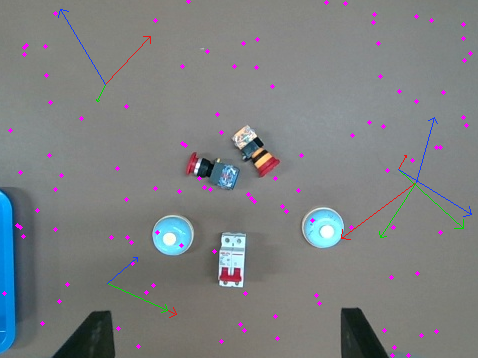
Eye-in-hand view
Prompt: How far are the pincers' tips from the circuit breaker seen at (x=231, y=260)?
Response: 39 centimeters from the fingertips.

